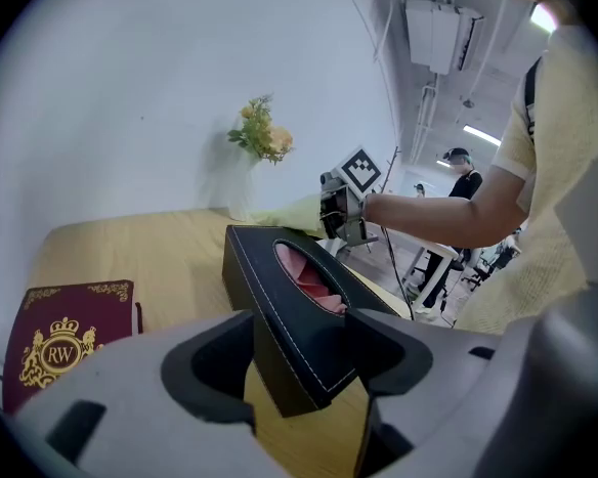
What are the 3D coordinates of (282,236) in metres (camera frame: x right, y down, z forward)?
(-0.023, -0.003, 0.212)

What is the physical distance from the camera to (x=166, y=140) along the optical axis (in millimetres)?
266

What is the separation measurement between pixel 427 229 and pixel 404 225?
39mm

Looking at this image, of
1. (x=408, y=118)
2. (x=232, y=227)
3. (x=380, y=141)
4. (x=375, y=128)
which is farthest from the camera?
(x=408, y=118)

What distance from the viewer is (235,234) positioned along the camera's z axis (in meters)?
0.180

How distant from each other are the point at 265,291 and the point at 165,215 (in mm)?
393

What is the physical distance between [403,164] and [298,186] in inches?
205.88

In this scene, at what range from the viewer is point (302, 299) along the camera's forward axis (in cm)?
13.1

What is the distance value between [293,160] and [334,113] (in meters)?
0.426

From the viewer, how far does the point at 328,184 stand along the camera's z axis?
0.260 m

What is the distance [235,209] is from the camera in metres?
0.417

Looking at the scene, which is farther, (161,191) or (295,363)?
(161,191)

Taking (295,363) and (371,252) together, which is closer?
(295,363)

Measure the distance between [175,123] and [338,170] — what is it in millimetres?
405

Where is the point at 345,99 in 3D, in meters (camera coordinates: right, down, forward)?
(0.290, -0.863, 0.738)

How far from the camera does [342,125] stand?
2.749 feet

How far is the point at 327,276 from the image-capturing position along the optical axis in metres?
0.137

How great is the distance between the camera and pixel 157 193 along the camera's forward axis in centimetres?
30.5

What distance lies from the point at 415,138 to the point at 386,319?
216.04 inches

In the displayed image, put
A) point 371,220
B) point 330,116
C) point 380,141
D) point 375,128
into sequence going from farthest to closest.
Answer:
point 380,141, point 375,128, point 330,116, point 371,220

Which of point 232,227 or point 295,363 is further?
point 232,227

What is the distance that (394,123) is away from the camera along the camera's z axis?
2047 millimetres

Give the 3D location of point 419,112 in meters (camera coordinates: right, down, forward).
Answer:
(2.504, -2.627, 2.150)
